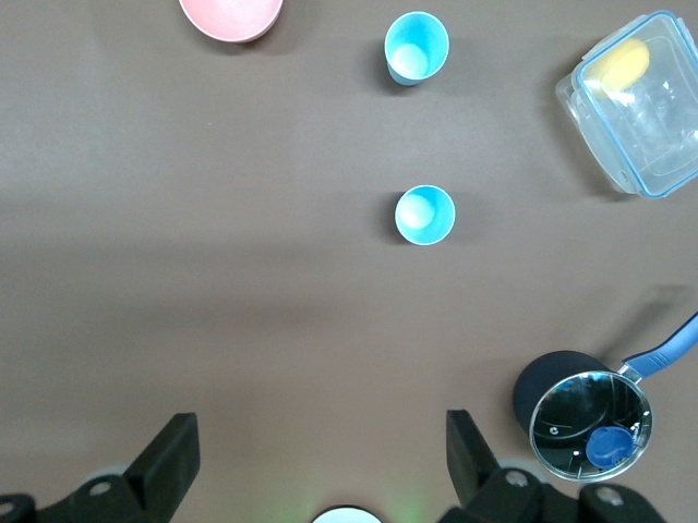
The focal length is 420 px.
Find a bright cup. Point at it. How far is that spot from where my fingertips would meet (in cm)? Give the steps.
Where the fingertips would meet: pixel (323, 416), depth ≈ 16.4 cm
Bright cup: pixel (418, 37), depth ≈ 55.6 cm
Forward = object depth - fingertip depth = 55.6 - 16.4 = 39.2 cm
Right of the fingertips ≈ 9.9 cm
Down from the fingertips ≈ -35.9 cm
Straight-line distance = sqrt(forward^2 + right^2 + down^2) = sqrt(39.2^2 + 9.9^2 + (-35.9)^2) = 54.1 cm
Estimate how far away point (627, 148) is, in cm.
54.1
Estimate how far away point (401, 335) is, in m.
0.655
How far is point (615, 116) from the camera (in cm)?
53.5
